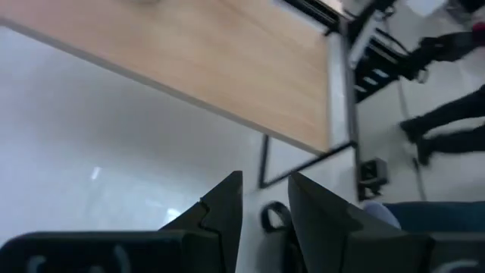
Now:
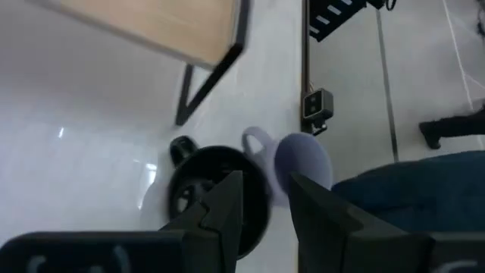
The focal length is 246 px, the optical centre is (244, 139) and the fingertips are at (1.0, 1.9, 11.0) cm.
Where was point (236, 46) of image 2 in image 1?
[351, 142]
